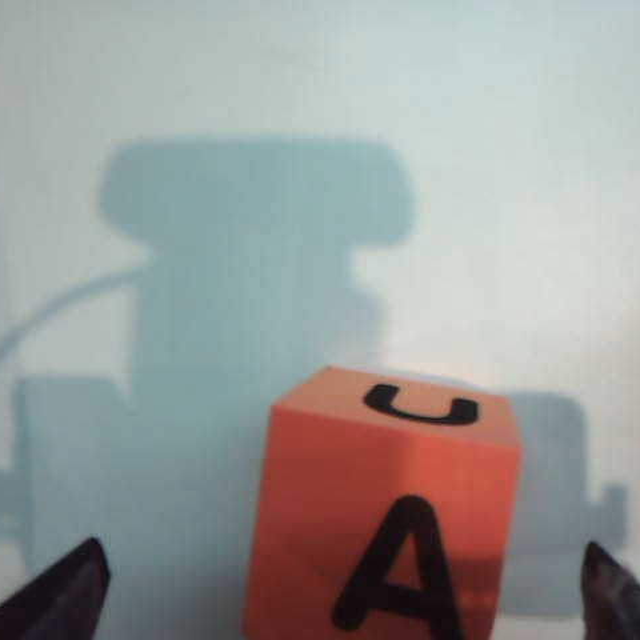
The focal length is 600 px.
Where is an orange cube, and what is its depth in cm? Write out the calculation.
Location: (386, 500)
Opposite edges: (259, 498), (507, 532)
Apparent size = sqrt((507 - 259)^2 + (532 - 498)^2) = 250 px
Physical size ≈ 5.1 cm
Depth = focal length * physical size / apparent size = 600 * 5.1 / 250 = 12.2 cm
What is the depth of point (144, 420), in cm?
18.2
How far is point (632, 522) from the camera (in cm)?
16.7
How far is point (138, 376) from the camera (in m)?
0.18
